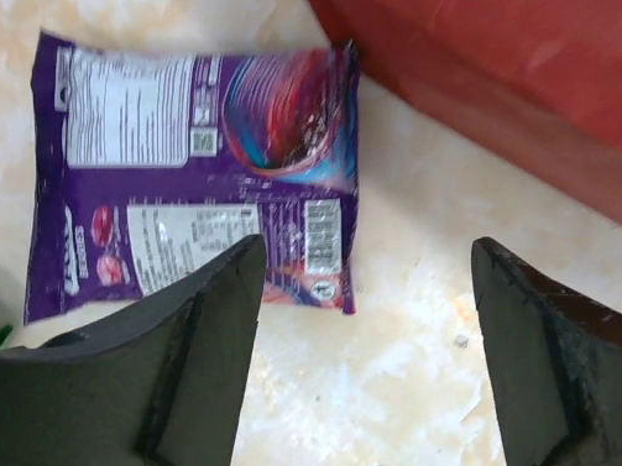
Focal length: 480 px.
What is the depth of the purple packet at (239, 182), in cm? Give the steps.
Actual span ~ 14.2 cm
Edges: (37, 177), (356, 185)
Span in the image = sqrt((356 - 37)**2 + (185 - 177)**2) = 319 px
Depth = focal length * actual span / span in the image = 480 * 14.2 / 319 = 21.4 cm
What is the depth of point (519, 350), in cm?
10.1
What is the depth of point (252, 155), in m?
0.212
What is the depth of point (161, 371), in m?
0.076
